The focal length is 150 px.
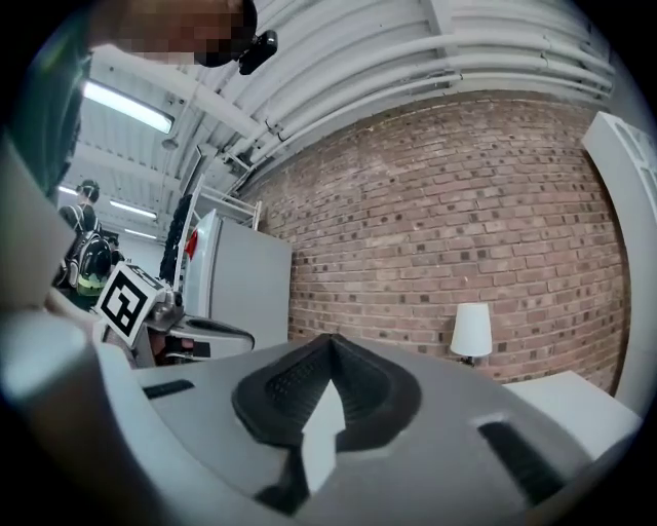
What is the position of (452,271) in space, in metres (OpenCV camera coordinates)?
(0.533, 0.065, 0.581)

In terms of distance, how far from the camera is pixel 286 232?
1.22 m

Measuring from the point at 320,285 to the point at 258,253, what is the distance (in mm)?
416

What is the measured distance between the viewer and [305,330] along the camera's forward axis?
37.18 inches

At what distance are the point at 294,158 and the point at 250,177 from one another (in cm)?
87.6

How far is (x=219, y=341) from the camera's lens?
13.9 cm

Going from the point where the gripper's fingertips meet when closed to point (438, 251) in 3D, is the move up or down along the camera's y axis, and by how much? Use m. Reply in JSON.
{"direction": "up", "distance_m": 0.081}

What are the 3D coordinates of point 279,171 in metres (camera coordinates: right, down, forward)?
(-0.571, -0.944, 1.513)

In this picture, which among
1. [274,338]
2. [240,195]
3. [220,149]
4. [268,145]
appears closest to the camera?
[274,338]

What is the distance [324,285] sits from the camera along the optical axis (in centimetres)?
92.9

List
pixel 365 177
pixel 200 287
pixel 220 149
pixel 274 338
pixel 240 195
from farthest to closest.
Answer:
pixel 240 195 → pixel 220 149 → pixel 365 177 → pixel 274 338 → pixel 200 287

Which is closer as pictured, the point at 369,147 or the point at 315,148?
the point at 369,147

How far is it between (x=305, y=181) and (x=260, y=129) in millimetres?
657

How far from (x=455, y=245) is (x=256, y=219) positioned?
1.55 m

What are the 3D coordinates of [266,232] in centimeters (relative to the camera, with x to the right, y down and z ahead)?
(-62.3, -23.3, 139.0)

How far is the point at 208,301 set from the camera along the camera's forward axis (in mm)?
549

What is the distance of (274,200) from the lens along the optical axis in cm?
142.5

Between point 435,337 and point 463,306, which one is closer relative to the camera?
point 463,306

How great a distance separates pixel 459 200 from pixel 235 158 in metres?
2.04

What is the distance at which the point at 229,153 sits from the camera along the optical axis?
1344 mm

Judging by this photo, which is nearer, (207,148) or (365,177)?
(365,177)

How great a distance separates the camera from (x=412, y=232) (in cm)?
71.0

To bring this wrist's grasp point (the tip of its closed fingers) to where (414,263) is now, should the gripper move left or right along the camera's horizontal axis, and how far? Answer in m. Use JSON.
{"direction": "right", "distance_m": 0.398}

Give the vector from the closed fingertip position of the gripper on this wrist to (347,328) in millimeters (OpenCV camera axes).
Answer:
(92, 337, 691)

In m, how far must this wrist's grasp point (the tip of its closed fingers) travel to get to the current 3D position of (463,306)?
0.60

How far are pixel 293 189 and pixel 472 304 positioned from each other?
1.44 metres

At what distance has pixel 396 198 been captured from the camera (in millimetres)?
779
